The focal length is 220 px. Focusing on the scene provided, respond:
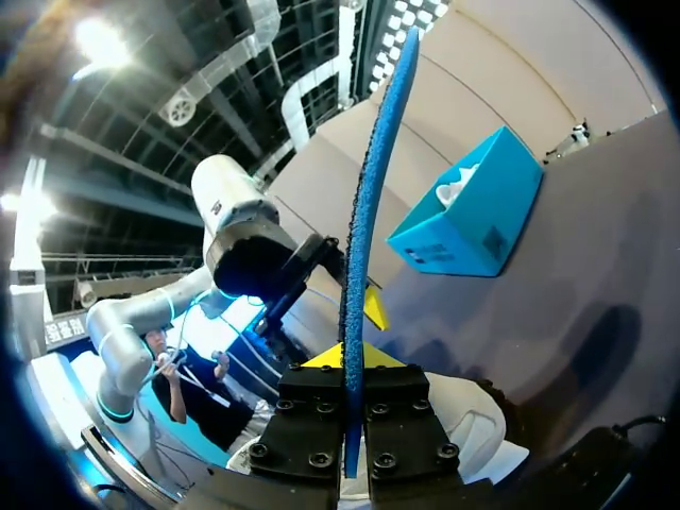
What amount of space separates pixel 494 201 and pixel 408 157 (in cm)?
177.2

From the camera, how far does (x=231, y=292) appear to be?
187 millimetres

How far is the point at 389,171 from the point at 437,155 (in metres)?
0.627

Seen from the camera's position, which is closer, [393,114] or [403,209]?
[393,114]

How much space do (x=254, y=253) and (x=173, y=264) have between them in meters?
6.376

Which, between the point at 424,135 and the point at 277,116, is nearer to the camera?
the point at 424,135

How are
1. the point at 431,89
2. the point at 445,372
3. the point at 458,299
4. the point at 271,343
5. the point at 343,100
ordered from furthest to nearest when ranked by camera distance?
the point at 343,100
the point at 431,89
the point at 458,299
the point at 445,372
the point at 271,343

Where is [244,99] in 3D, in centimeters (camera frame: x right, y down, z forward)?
(-215.2, -317.4, 312.3)

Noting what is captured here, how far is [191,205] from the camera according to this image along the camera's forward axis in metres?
4.106

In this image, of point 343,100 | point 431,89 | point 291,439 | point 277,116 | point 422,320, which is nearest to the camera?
point 291,439

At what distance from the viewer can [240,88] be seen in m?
2.813

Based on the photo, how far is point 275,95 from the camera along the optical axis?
3.518m

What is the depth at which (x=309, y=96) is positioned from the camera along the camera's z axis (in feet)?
13.120

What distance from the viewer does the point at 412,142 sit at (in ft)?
6.243

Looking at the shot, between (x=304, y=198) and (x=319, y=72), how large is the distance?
3.862m

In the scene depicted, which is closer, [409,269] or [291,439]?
[291,439]

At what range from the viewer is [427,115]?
5.848ft

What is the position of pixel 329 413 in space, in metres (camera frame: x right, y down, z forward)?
(-0.008, 0.051, 0.062)

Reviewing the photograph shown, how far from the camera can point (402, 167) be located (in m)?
1.809

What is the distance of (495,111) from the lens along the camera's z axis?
5.076 feet

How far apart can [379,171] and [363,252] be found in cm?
2.7

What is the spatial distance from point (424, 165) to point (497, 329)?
1.965m

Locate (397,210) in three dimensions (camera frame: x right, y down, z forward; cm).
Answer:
(35.2, -41.6, 178.1)
